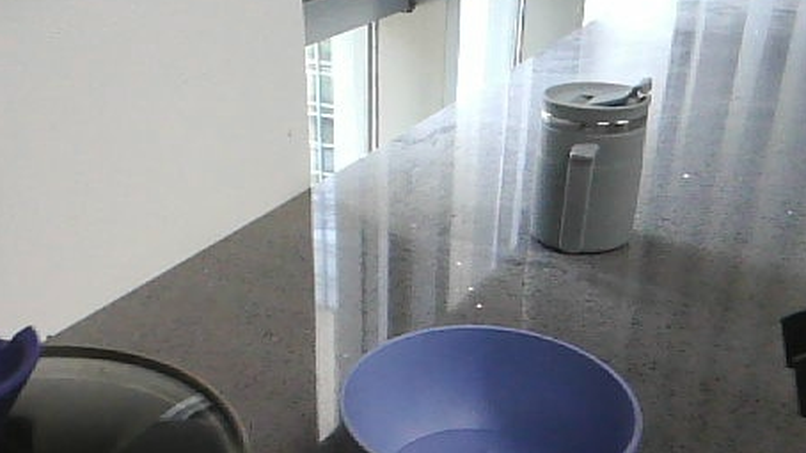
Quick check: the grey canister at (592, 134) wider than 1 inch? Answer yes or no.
yes

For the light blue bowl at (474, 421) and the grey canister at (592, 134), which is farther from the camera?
the grey canister

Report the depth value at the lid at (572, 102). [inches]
27.8 inches

